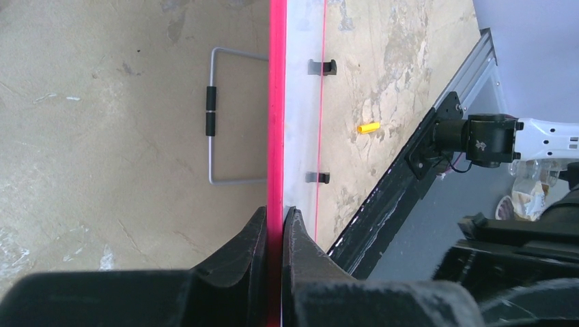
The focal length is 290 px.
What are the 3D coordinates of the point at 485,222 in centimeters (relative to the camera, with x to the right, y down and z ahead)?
(13.6, 4.0, 20.7)

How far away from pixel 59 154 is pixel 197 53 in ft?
0.53

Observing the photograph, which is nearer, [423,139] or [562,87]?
[423,139]

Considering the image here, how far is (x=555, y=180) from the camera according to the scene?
852 mm

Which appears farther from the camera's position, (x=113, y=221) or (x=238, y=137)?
(x=238, y=137)

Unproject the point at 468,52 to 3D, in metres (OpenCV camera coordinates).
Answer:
(0.380, -0.250, 0.634)

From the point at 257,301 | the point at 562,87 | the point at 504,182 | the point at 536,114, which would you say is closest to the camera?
the point at 257,301

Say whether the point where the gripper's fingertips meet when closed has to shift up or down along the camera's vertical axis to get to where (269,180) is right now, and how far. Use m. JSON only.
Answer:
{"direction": "up", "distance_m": 0.019}

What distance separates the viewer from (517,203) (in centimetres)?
86.8

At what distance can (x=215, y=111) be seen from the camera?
1.088 ft

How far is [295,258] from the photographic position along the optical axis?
0.08m

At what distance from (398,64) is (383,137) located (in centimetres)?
12.8

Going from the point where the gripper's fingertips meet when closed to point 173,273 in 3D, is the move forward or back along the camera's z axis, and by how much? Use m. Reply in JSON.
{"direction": "back", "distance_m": 0.114}

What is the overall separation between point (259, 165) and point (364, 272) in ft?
0.97

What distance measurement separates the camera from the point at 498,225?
7.81 inches

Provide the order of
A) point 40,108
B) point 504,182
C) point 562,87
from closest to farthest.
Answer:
point 40,108 → point 562,87 → point 504,182

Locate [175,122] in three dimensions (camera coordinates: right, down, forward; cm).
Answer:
(-12.5, -4.7, 31.0)

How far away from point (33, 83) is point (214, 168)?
0.571ft

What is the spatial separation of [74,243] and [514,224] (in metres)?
0.36

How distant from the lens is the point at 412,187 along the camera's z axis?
0.57 m

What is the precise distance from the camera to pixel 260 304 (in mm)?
86

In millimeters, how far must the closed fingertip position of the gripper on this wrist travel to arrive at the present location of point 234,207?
226

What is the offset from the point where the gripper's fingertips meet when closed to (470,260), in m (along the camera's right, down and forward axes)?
(0.128, 0.040, 0.049)

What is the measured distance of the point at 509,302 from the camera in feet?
0.52

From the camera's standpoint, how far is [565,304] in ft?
0.47

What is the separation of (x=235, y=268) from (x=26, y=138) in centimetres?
27.3

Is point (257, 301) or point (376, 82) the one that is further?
point (376, 82)
